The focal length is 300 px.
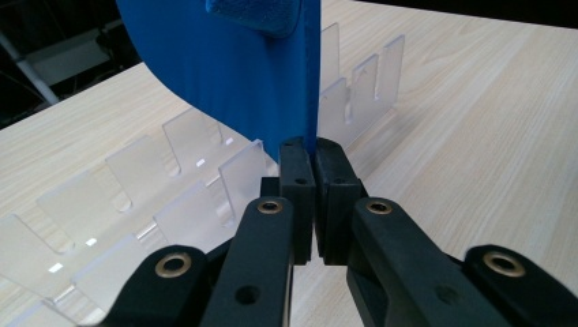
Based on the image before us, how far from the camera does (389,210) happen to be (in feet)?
0.246

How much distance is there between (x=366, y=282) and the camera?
3.03 inches

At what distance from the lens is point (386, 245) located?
62 millimetres

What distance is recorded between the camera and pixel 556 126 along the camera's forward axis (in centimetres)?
23.4

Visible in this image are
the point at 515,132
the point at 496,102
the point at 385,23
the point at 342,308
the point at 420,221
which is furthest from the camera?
the point at 385,23

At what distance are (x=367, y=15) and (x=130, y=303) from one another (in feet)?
1.580

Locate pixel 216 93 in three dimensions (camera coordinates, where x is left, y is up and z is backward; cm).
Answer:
(4.5, 4.3, -18.1)

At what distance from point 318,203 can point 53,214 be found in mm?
165

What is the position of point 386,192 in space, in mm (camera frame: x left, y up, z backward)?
(-70, -21, -212)

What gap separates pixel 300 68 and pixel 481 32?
361mm

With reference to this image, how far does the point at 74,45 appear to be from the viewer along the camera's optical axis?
1166 mm

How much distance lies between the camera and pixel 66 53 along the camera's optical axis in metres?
1.146

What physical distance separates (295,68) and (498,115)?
0.734 ft

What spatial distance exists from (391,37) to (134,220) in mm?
358

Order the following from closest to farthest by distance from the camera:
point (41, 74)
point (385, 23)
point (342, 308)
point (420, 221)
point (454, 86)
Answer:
point (342, 308)
point (420, 221)
point (454, 86)
point (385, 23)
point (41, 74)

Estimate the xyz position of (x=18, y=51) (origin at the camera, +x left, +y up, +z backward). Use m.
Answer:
(0.986, 0.411, -1.072)

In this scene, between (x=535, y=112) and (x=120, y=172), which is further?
(x=535, y=112)

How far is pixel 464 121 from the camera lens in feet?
0.823

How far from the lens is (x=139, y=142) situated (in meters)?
0.184

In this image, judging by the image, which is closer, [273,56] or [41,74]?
[273,56]

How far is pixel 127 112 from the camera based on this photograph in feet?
1.108

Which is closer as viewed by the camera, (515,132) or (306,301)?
(306,301)

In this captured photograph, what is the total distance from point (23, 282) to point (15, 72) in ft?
4.495
